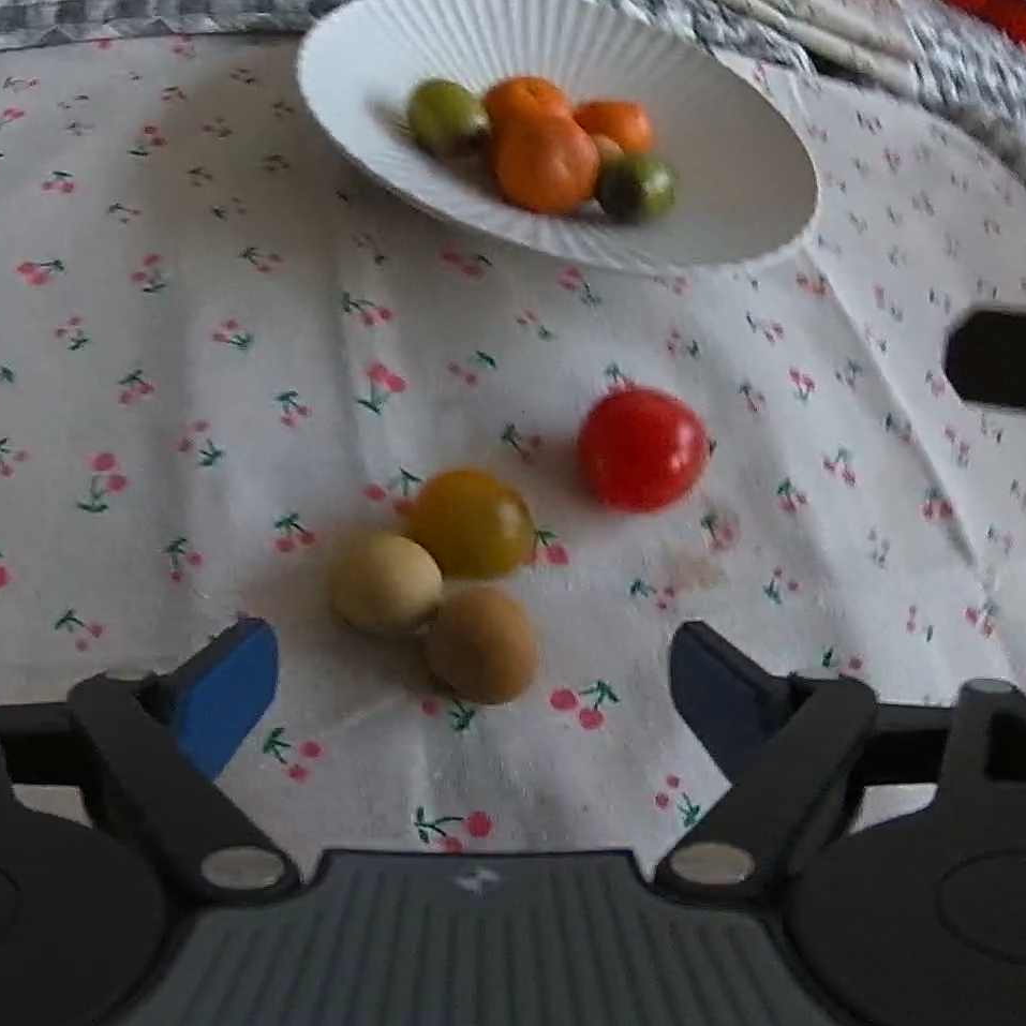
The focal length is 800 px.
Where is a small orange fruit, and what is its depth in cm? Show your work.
Pixel: (543, 157)
Edges: (491, 164), (599, 164)
Span in the image = 599 - 491 = 108 px
True span ~ 3.9 cm
Depth = focal length * true span / span in the image = 800 * 3.9 / 108 = 28.9 cm
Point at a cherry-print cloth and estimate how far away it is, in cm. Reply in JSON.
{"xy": [18, 370], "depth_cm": 21.6}
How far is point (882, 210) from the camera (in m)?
0.366
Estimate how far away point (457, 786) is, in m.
0.174
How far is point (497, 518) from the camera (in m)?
0.199
